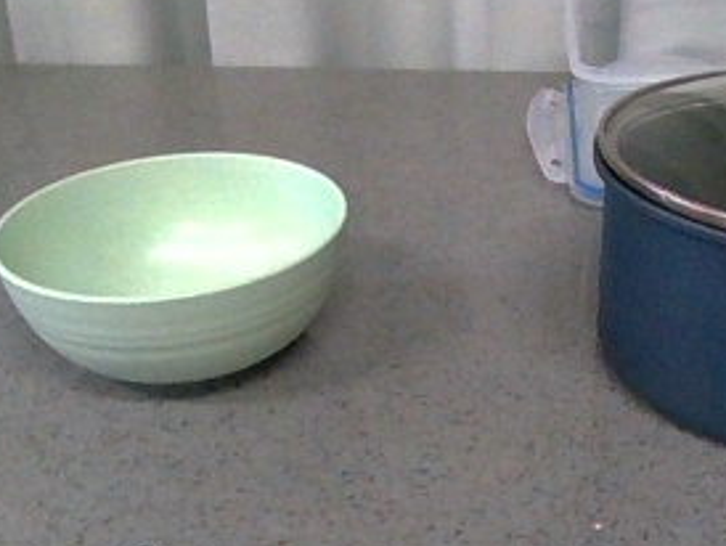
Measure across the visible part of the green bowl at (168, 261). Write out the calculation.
Real span: about 12.0 cm
Edge pixels: (0, 280), (338, 260)
Apparent span = sqrt((338 - 0)^2 + (280 - 260)^2) = 339 px
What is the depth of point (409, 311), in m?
0.46
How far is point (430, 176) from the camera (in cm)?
59.5
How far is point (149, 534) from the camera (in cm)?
33.6
